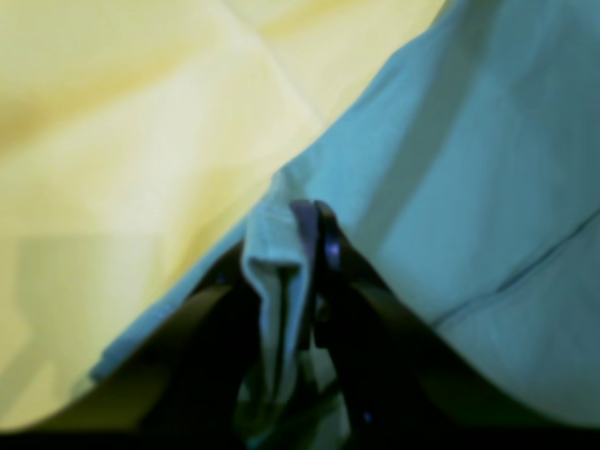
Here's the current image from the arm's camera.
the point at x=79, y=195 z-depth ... 12.5 centimeters.
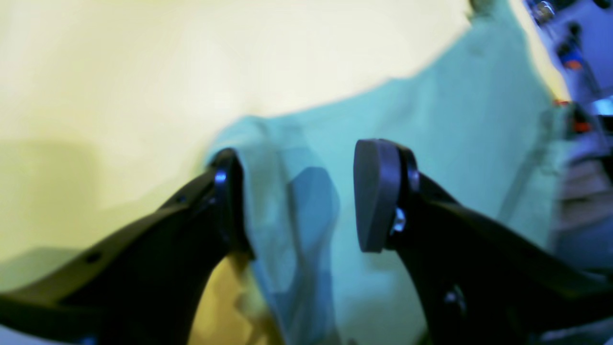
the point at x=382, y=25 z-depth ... 21.5 centimeters.
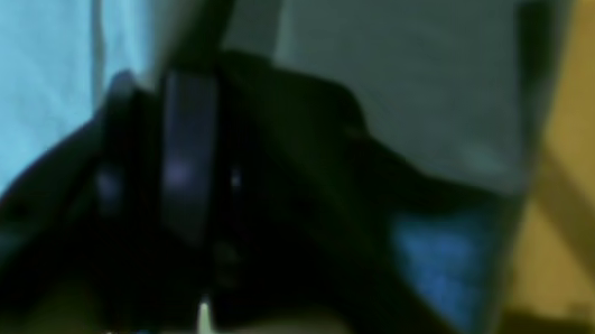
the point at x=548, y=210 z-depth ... 13.0 centimeters.
